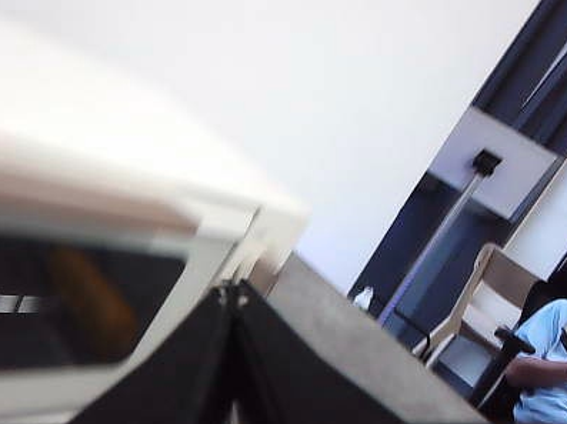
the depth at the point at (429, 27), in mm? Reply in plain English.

Along the camera's viewing axis, the point at (429, 27) is 1262 millimeters out.

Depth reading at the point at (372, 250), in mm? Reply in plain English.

From the lens, the point at (372, 250) is about 1576 millimeters away.

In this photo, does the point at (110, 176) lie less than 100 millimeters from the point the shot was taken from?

no

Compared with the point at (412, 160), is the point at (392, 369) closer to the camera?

yes

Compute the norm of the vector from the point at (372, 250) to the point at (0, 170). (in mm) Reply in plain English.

The straight-line distance between the point at (372, 250) and the point at (0, 170) is 1360 millimeters.

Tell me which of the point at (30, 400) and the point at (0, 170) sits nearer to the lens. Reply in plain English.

Of the point at (30, 400) and the point at (0, 170), the camera is closer to the point at (0, 170).

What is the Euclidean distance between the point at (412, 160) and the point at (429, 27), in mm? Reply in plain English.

The point at (412, 160) and the point at (429, 27) are 336 millimeters apart.

